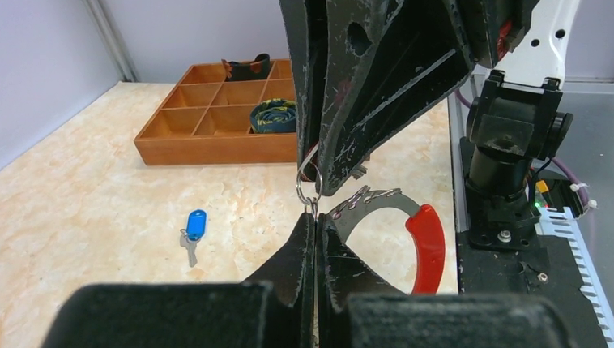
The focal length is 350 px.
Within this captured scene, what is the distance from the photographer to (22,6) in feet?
2.045

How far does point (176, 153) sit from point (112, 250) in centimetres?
16.4

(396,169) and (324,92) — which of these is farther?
(396,169)

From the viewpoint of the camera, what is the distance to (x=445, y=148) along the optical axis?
511mm

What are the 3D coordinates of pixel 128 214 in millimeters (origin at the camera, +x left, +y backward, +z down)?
(240, -475, 55)

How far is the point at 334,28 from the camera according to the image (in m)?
0.098

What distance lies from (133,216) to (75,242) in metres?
0.073

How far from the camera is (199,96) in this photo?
64.4 centimetres

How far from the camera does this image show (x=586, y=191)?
409mm

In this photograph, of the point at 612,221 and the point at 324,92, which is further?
the point at 612,221

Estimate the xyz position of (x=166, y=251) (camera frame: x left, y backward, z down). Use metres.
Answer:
(0.168, -0.421, 0.093)

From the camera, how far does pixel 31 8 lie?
63.7 centimetres

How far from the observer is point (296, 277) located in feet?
0.269

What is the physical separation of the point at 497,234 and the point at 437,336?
0.401 m

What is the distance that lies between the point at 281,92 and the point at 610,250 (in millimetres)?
500

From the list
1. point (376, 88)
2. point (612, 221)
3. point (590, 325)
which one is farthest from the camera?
point (612, 221)

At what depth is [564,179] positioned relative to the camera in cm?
43.2

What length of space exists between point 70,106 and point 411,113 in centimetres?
79.5

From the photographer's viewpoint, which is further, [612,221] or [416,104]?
[612,221]

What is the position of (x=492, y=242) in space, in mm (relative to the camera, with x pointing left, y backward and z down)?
(-201, -369, 73)

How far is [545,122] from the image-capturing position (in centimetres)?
31.1

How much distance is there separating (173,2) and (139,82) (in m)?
0.240

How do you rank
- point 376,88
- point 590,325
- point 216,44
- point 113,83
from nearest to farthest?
point 376,88 < point 590,325 < point 216,44 < point 113,83
